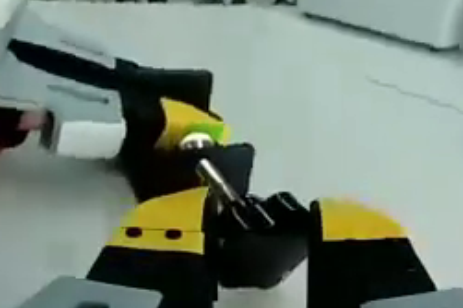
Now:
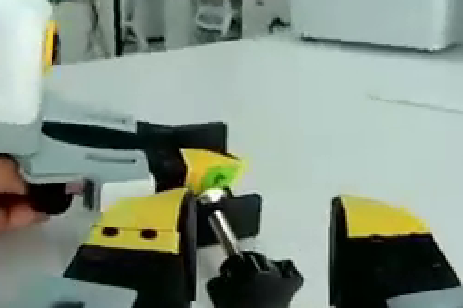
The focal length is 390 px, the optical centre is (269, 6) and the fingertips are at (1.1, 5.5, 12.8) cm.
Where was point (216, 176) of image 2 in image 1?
[198, 129]
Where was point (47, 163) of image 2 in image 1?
[5, 83]
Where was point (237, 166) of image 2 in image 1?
[220, 128]
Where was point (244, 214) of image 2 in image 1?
[234, 166]
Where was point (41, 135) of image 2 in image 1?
[7, 52]
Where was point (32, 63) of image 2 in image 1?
out of view
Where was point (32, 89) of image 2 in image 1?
out of view
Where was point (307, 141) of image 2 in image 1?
[299, 111]
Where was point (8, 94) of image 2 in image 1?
out of view
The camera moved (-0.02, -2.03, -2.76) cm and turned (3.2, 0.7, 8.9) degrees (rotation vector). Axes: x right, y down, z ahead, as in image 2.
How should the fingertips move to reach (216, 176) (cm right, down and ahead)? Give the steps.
Same point in image 1: (198, 129)
Lens distortion: too large to triangulate
Estimated depth ≈ 20.7 cm
Right of the camera ≈ -3.0 cm
Down from the camera ≈ 9.8 cm
Offset = (right, down, depth) − fingertips = (-3.0, 9.8, 20.7) − (1.1, 5.5, 12.8) = (-4.1, 4.3, 7.9) cm
Would closing now pinch that exact spot? no
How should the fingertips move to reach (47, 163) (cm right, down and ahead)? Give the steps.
Same point in image 1: (5, 83)
Lens distortion: too large to triangulate
Estimated depth ≈ 15.6 cm
Right of the camera ≈ -10.8 cm
Down from the camera ≈ 7.6 cm
Offset = (right, down, depth) − fingertips = (-10.8, 7.6, 15.6) − (1.1, 5.5, 12.8) = (-11.9, 2.1, 2.8) cm
Would closing now pinch that exact spot? no
